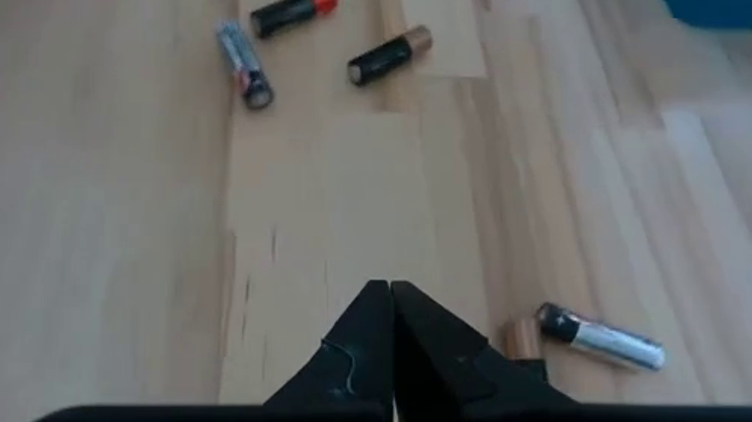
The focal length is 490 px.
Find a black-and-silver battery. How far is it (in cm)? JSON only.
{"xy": [601, 339], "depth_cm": 19.4}
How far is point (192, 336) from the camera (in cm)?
18.8
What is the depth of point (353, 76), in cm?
24.7
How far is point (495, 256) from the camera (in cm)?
21.7
